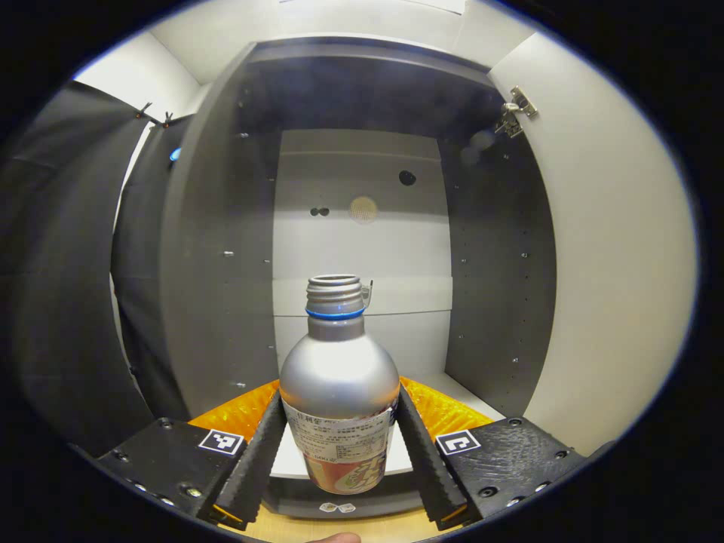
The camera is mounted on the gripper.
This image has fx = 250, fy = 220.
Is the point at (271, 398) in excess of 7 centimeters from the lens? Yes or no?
Yes.
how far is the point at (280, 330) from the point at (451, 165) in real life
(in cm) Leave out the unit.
49.2
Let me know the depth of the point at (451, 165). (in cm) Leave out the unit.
42.7
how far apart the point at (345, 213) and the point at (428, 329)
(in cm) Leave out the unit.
29.2
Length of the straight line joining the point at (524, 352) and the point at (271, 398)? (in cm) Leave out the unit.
29.1
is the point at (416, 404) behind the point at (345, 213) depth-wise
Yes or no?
No.
